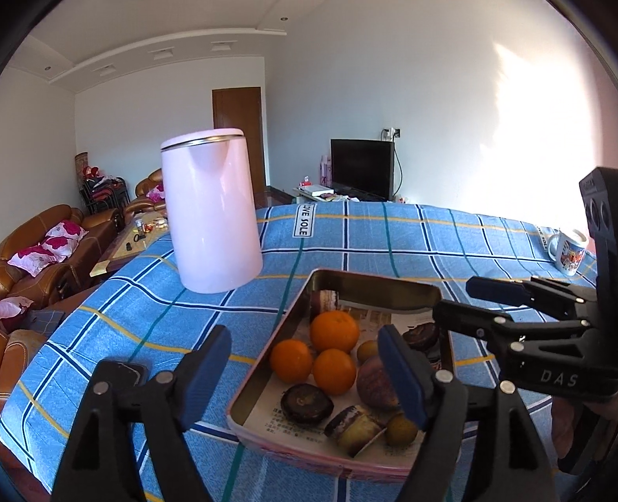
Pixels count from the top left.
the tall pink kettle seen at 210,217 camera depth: 28.0 cm
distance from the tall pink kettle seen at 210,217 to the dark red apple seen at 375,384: 25.6 cm
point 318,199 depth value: 209.7 cm
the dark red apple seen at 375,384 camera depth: 14.5 cm
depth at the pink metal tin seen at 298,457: 10.1 cm
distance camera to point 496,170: 97.7 cm
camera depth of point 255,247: 35.6 cm
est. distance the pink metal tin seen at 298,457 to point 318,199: 208.1 cm
